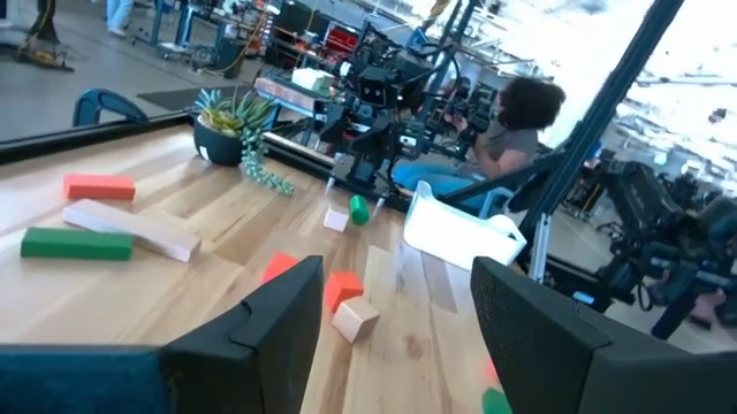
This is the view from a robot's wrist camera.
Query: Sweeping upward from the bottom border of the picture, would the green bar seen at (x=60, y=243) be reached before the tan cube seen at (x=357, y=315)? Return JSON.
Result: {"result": "no"}
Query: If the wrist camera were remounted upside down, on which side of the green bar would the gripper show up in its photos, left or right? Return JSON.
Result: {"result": "left"}
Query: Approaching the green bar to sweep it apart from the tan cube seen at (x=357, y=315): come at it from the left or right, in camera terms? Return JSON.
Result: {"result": "right"}
